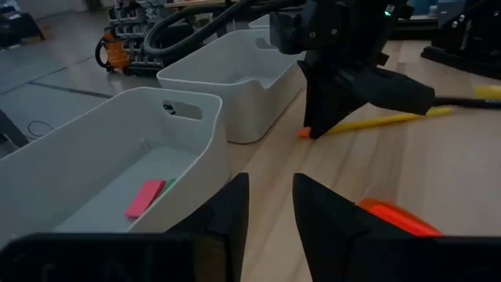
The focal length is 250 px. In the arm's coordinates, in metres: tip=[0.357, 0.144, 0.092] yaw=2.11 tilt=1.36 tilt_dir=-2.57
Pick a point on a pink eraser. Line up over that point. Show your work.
Pink eraser: pixel (145, 195)
Going straight down, the gripper lands: below the image
Offset right in the image ~ -0.127 m
Offset up in the image ~ 0.097 m
Image right, in the arm's axes = (cos(yaw), sin(yaw)) = (cos(2.11), sin(2.11)) = (-0.513, 0.858)
Image up, in the arm's axes = (-sin(yaw), cos(yaw)) = (-0.858, -0.513)
Move = offset right * image right + offset up * image up = -0.127 * (-0.513, 0.858) + 0.097 * (-0.858, -0.513) = (-0.018, -0.159) m
New position = tip + move = (0.357, 0.144) + (-0.018, -0.159) = (0.339, -0.015) m
Length of the move = sqrt((-0.018)**2 + (-0.159)**2) = 0.160 m
Lined up to begin with (within 0.02 m)? 0.160 >= 0.02, so no
